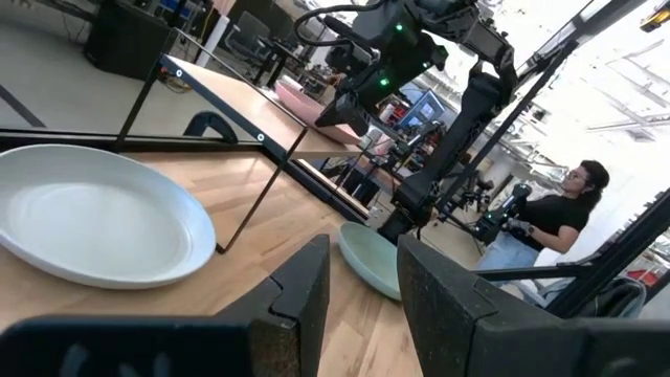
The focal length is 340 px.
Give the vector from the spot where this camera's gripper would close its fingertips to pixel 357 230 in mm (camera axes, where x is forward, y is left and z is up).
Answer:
(568, -30, -59)

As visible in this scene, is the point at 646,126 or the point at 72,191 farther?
the point at 646,126

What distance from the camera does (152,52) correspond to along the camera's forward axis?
3146 mm

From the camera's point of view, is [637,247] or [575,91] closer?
[637,247]

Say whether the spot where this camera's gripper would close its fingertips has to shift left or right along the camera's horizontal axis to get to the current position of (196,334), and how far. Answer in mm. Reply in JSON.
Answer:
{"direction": "left", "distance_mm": 25}

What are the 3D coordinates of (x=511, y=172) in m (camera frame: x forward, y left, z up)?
(3.928, -2.026, 0.223)

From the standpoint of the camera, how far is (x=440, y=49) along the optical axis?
478 millimetres

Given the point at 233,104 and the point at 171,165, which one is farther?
the point at 171,165

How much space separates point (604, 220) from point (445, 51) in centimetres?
370.5

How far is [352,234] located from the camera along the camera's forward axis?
66.0 centimetres

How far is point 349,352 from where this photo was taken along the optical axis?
392 mm

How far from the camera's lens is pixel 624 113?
3.519m

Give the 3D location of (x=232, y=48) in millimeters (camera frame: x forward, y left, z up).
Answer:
(4383, 1356, 1854)

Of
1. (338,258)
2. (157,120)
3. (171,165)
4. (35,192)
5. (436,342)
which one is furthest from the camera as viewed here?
(157,120)

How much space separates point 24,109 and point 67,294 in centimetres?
223.4

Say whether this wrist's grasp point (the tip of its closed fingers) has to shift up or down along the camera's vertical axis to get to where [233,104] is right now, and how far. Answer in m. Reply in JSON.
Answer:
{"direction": "up", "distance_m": 0.120}

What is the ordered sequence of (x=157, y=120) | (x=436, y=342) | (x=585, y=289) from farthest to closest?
(x=157, y=120) > (x=585, y=289) > (x=436, y=342)

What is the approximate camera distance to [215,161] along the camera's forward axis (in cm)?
61.1

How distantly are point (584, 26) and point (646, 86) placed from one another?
183.6 cm

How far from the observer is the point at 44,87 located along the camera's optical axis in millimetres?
2119

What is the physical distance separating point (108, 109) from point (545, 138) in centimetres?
434.6

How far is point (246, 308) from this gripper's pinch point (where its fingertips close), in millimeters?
55

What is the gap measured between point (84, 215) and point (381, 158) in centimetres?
161.0

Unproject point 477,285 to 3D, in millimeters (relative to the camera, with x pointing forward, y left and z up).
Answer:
(71, -30, -20)

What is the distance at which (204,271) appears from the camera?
0.360 m

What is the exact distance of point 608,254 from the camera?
63.9cm

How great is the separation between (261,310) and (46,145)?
1.331ft
